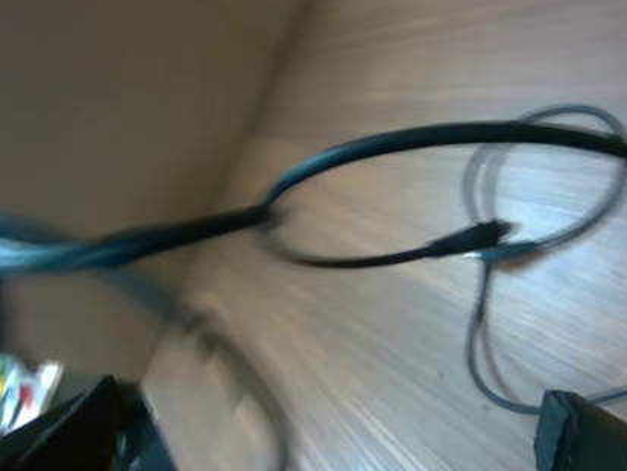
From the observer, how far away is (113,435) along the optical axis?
95mm

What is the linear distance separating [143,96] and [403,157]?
18.58 inches

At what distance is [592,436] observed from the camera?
7.6 cm

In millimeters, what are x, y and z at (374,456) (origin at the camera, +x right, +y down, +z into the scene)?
(57, 204, 453)

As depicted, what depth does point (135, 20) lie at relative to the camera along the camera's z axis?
769mm

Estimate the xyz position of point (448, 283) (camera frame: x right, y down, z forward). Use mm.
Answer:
(124, 44, 445)

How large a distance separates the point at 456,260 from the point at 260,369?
0.317m

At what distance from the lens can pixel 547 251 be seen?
0.379 m

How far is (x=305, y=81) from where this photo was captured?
785 millimetres

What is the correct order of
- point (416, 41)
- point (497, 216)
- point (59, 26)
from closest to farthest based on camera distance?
point (497, 216) → point (416, 41) → point (59, 26)

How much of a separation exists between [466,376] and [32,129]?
693mm

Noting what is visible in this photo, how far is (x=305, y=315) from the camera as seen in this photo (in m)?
0.600

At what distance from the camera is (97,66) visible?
759 millimetres

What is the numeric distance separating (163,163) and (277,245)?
0.285 m

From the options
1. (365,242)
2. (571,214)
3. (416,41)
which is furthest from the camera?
(416,41)

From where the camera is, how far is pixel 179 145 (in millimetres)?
851

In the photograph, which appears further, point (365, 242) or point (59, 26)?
point (59, 26)

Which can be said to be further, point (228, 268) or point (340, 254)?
point (228, 268)

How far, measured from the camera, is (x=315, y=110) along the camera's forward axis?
73.4cm

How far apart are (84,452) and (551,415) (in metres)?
0.084

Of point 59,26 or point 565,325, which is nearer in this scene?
point 565,325

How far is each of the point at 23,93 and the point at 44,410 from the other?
1.551m

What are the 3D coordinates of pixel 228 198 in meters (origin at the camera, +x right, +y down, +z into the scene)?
(-0.149, -0.066, 0.878)
